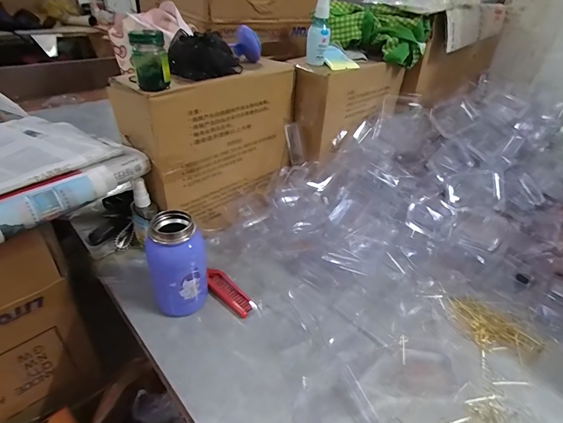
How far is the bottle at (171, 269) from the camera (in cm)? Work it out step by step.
Opposite edges: (167, 210), (184, 316)
Actual size ≈ 14.4 cm
Apparent size = √((184 − 167)² + (316 − 210)²) = 107 px
Focal length ≈ 340 px
Depth = focal length × actual size ÷ apparent size = 340 × 14.4 ÷ 107 = 45.8 cm
